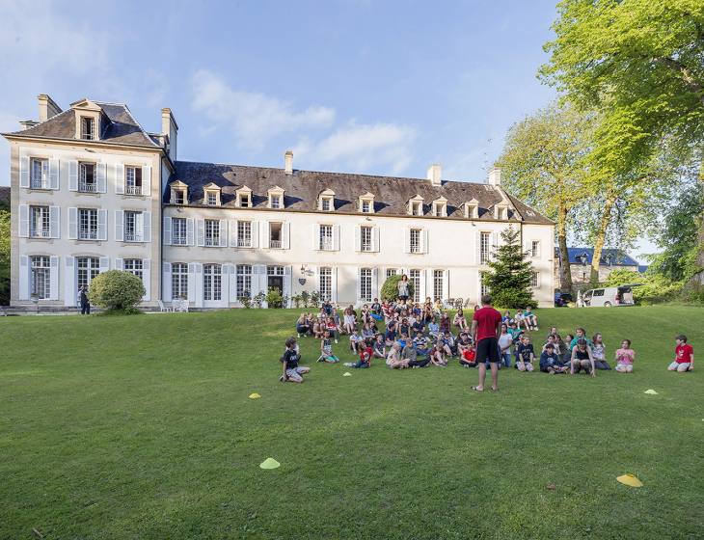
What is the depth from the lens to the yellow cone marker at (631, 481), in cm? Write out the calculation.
Edge pixels: (616, 477), (642, 486)
Actual size parallel to the image plane ≈ 24.0 cm
Apparent size = √((642 − 616)² + (486 − 477)²) = 28 px
Focal length ≈ 410 px
Depth = focal length × actual size ÷ apparent size = 410 × 24.0 ÷ 28 = 351.4 cm
